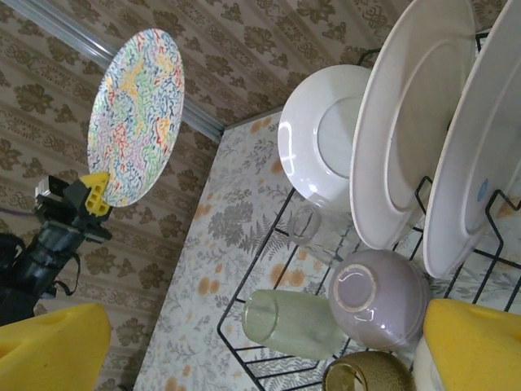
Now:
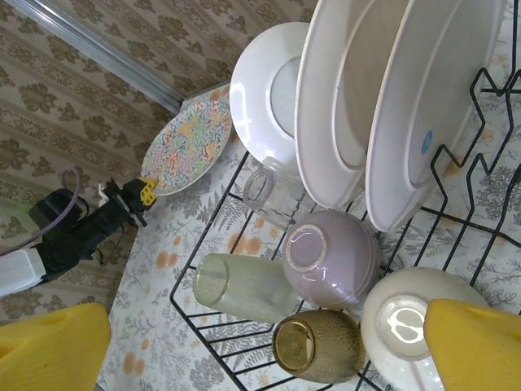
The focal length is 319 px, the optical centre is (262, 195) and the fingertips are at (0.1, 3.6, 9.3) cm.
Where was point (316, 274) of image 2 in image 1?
[365, 315]
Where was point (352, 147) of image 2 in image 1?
[402, 190]
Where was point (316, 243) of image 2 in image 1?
[365, 284]
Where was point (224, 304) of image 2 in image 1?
[272, 341]
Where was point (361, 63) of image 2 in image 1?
[413, 113]
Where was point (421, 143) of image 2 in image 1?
[477, 191]
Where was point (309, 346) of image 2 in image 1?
[360, 389]
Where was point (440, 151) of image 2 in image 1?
[495, 196]
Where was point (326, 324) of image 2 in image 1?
[377, 369]
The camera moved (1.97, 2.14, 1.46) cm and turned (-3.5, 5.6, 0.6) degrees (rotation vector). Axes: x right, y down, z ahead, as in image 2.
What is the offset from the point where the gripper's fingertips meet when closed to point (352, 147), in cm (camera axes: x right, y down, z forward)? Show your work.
Match in image 1: (402, 190)
Lens distortion: small
Without the rotation = (402, 190) rotated by (3.5, -5.6, -0.6) degrees = (366, 170)
Disparity in y = 170 - 147 = 23 px
Pixels from centre = 170 - 195 = -25 px
Depth = (focal length × move down - pixels from centre × move ahead) / disparity = (319 × 2.14 - (-25) × 1.46) / 23 = (682.66 - (-36.5)) / 23 = 719.16 / 23 = 31.3 cm
Right of the camera = (x - centre x) × depth / focal length = (352 - 262) × 31.3 / 319 = 8.8 cm
Down from the camera = (y - centre y) × depth / focal length = (147 - 195) × 31.3 / 319 = -4.7 cm
Offset = (right, down, depth) - fingertips = (8.8, -4.7, 31.3) - (0.1, 3.6, 9.3) = (8.7, -8.3, 22.0) cm
Between the fingers? no
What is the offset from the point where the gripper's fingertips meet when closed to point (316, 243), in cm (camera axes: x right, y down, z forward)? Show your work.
Match in image 1: (365, 284)
Lens distortion: small, but the shift is too small to rely on once the turn is undone
Depth ≈ 33.2 cm
Right of the camera = (x - centre x) × depth / focal length = (316 - 262) × 33.2 / 319 = 5.6 cm
Down from the camera = (y - centre y) × depth / focal length = (243 - 195) × 33.2 / 319 = 5.0 cm
Offset = (right, down, depth) - fingertips = (5.6, 5.0, 33.2) - (0.1, 3.6, 9.3) = (5.5, 1.4, 23.9) cm
Between the fingers? no
